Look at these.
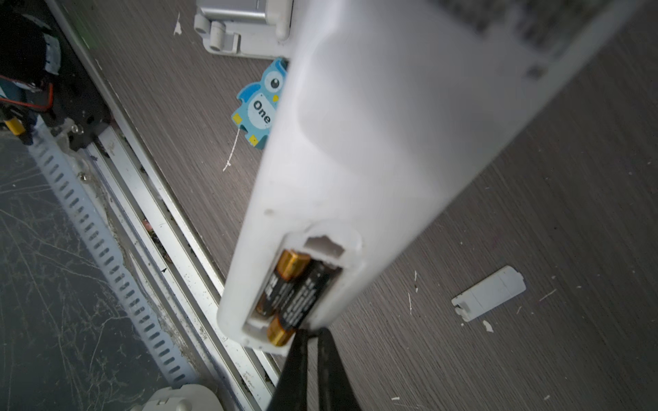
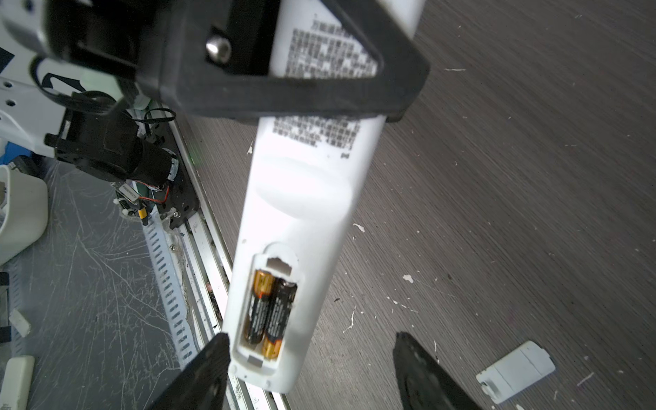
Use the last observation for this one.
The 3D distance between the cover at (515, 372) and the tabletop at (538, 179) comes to 17.4 cm.
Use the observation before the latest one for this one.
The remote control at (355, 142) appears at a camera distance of 4.7 cm.
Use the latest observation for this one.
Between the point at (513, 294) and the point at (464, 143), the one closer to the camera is the point at (513, 294).
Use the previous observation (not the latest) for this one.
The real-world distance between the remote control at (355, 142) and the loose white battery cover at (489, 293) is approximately 24.3 cm.
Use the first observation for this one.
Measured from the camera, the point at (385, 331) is 23.4 cm away.
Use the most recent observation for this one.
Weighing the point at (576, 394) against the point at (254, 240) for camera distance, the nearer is the point at (254, 240).
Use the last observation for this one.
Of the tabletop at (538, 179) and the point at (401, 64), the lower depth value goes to the point at (401, 64).
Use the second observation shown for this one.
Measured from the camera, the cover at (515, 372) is 22.2 cm away.
